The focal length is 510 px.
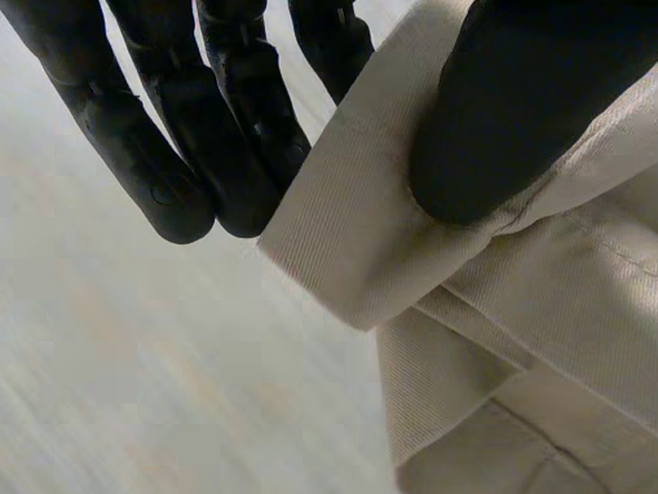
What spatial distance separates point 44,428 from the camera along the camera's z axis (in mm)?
535

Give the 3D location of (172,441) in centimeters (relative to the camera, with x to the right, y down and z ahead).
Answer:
(-16.8, 20.8, 53.5)

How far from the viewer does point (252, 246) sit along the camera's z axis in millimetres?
573

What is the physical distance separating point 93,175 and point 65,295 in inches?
5.62

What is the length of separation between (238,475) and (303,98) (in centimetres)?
42.8

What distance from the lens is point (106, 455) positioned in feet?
1.745

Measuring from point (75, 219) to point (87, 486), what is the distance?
29.4 centimetres

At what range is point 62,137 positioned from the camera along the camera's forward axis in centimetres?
58.6

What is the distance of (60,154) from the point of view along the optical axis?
583 millimetres

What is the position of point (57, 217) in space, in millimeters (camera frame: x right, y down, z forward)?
(-316, -34, 572)

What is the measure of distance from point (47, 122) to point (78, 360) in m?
0.285

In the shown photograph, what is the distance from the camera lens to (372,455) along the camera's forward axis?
0.531m

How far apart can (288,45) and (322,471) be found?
48.6cm

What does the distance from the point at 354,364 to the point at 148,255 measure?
0.261 metres

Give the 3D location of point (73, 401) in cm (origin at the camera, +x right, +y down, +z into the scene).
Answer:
(-28.0, 16.9, 54.0)

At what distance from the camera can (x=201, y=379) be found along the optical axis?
54.6 cm

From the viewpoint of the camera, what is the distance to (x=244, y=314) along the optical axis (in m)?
0.559

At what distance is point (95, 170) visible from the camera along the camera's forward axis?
1.906 ft
